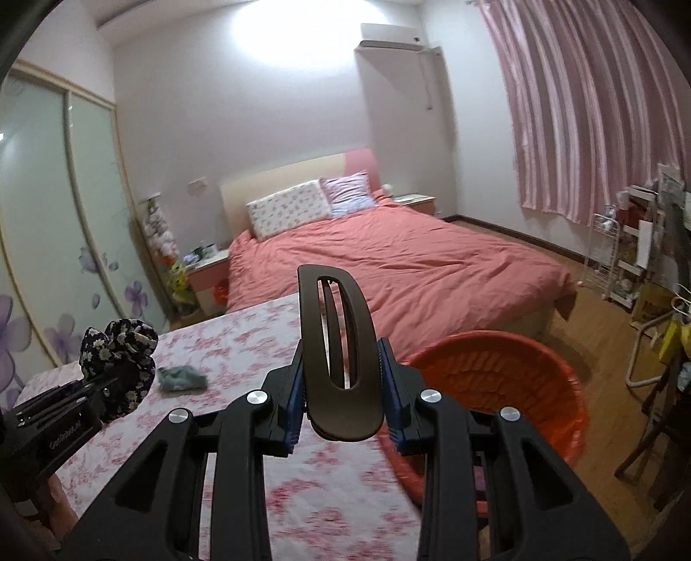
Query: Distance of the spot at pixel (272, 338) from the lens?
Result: About 0.45 m.
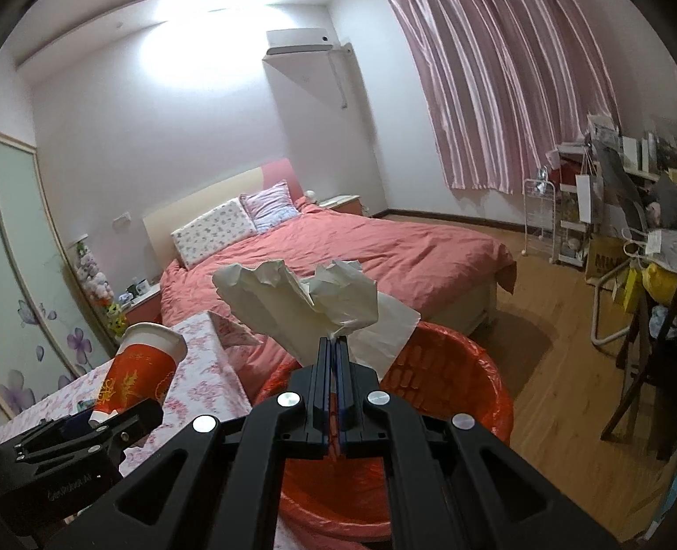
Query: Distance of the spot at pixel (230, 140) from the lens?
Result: About 2.11 m.
